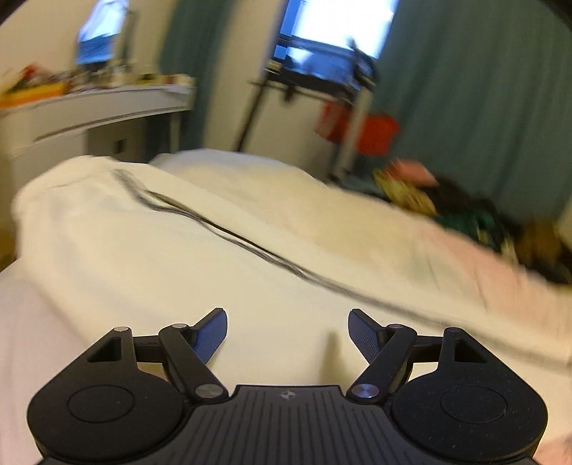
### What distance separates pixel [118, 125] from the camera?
Around 135.7 centimeters

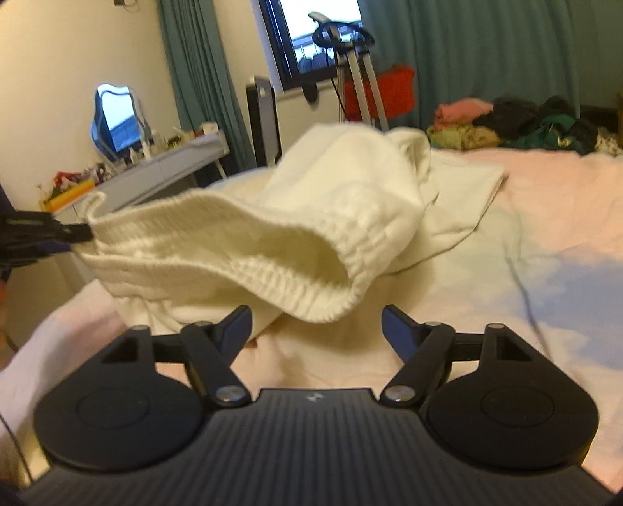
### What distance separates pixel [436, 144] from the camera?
Around 115.7 centimeters

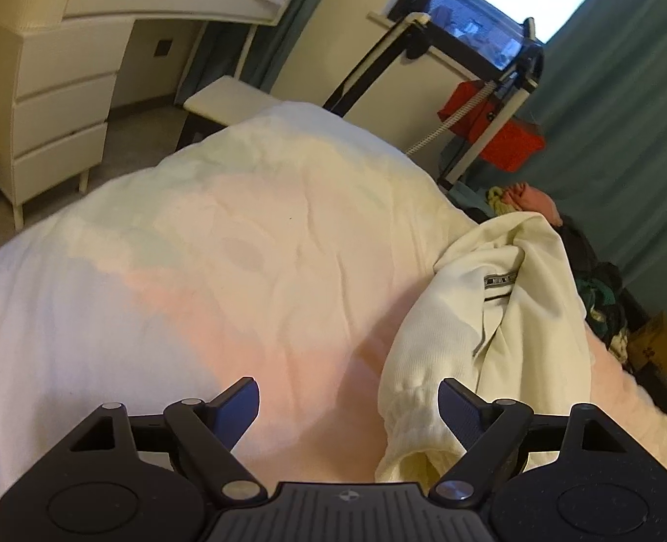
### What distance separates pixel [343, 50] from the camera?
Around 154.7 centimeters

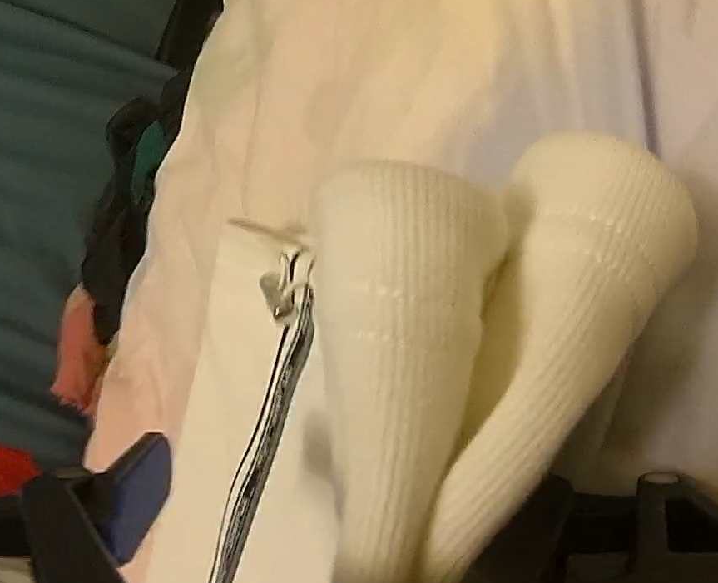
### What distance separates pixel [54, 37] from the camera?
Around 125.5 centimeters

